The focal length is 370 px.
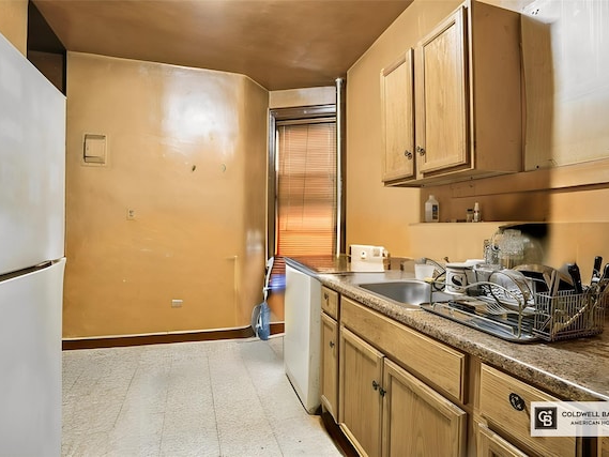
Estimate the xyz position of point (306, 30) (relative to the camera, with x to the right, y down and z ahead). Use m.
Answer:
(0.02, -1.50, 2.85)

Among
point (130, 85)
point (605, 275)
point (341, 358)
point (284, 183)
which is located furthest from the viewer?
point (284, 183)

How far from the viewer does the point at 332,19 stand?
8.88ft

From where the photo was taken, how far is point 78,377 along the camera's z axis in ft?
8.88

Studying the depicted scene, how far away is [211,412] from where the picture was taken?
2.20 m

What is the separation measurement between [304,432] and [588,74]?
79.8 inches

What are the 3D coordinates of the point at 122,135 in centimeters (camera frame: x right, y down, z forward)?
(-164, -84, 341)

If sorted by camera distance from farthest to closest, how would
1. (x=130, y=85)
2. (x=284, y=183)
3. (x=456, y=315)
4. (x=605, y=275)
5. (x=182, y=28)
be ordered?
1. (x=284, y=183)
2. (x=130, y=85)
3. (x=182, y=28)
4. (x=456, y=315)
5. (x=605, y=275)

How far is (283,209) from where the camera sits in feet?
13.4

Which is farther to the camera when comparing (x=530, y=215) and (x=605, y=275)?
(x=530, y=215)

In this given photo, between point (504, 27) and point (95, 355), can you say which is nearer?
point (504, 27)

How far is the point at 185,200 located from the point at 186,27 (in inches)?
57.9

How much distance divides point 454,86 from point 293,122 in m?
2.61

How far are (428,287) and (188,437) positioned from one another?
1.44 metres

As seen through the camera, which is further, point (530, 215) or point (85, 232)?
point (85, 232)

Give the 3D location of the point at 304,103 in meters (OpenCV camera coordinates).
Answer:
(0.00, -1.32, 3.97)

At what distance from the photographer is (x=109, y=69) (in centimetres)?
338

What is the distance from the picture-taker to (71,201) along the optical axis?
3307 millimetres

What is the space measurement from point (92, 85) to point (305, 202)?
223cm

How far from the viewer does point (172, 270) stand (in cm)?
354

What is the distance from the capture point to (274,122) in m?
4.05

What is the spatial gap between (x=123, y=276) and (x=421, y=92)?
9.67 feet

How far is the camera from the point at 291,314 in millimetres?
2547
